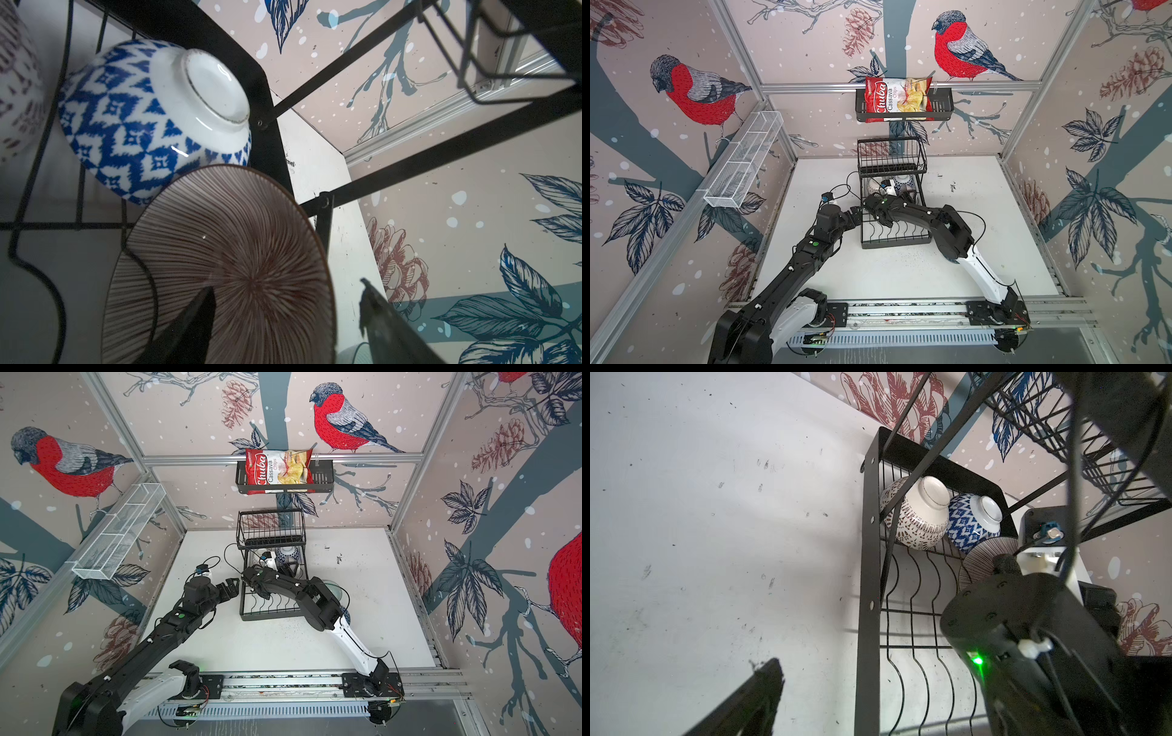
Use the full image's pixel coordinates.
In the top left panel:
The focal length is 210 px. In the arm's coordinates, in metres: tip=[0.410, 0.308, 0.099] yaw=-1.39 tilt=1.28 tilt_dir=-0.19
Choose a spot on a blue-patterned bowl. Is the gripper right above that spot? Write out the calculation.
Blue-patterned bowl: pixel (142, 126)
Where the gripper would land: (185, 311)
Error right in the image: about -0.076 m
Error up in the image: about 0.063 m
Image right, in the arm's axes = (cos(yaw), sin(yaw)) = (cos(-1.39), sin(-1.39)) = (0.180, -0.984)
Image up, in the arm's axes = (-sin(yaw), cos(yaw)) = (0.984, 0.180)
Move = error right * image right + error up * image up = -0.076 * (0.180, -0.984) + 0.063 * (0.984, 0.180) = (0.048, 0.086) m
Target = tip + move = (0.410, 0.308) + (0.048, 0.086) = (0.458, 0.394) m
Distance to move = sqrt(0.048^2 + 0.086^2) = 0.098 m
Lined up (within 0.02 m)? 0.098 >= 0.02, so no
